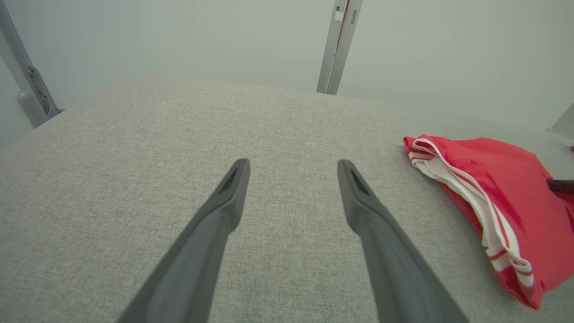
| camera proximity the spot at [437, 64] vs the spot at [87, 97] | The spot at [87, 97] |
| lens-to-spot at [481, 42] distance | 67.1 cm |
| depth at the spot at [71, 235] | 16.3 cm |
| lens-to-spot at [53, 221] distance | 16.9 cm |
